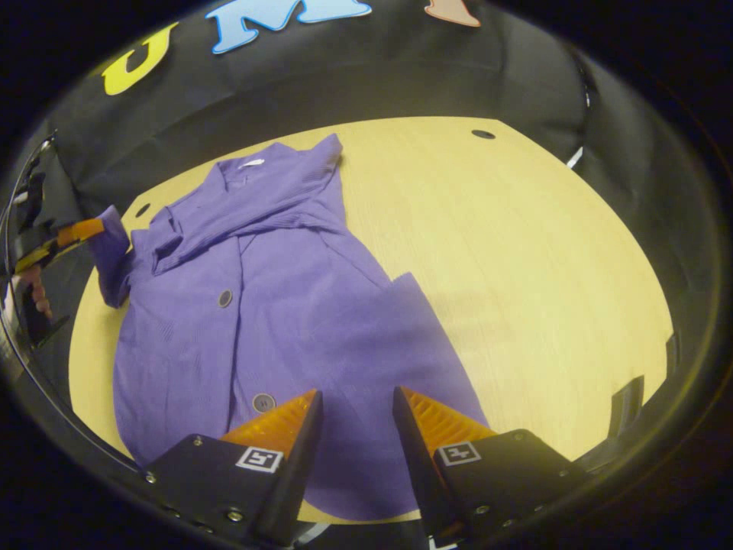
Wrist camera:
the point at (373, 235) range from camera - 24.5 cm
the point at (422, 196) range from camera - 27.9 cm
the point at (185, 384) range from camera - 15.5 cm
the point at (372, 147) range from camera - 38.6 cm
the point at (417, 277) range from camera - 20.9 cm
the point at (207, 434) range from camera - 12.6 cm
